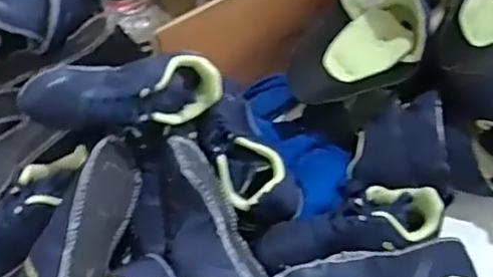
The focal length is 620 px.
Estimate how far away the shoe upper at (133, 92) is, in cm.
63.5
